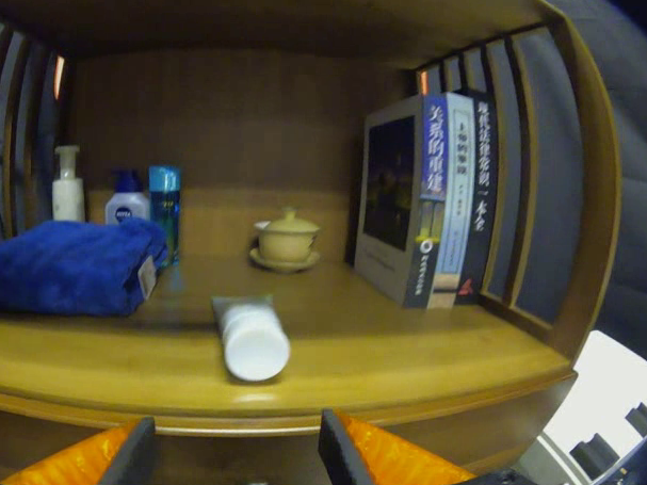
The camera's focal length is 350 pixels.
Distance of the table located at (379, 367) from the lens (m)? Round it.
about 0.22 m
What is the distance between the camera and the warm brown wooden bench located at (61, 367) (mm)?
about 161 mm
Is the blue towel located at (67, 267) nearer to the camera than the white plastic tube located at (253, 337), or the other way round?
the white plastic tube
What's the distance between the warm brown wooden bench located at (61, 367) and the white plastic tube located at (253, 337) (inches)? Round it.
about 5 in
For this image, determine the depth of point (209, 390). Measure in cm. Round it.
about 17 cm
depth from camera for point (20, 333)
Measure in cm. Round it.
about 19 cm
